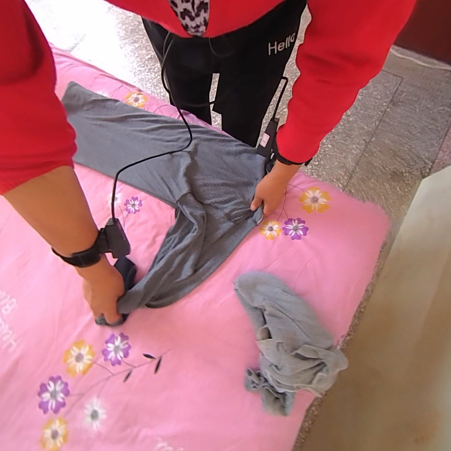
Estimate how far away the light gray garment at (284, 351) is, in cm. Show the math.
Opposite edges: (235, 278), (320, 395)
Physical size ≈ 29.4 cm
Size in the image = √((320 − 235)² + (395 − 278)²) = 145 px
Focal length ≈ 210 px
Distance from the camera = focal length × physical size / size in the image = 210 × 29.4 / 145 = 42.6 cm
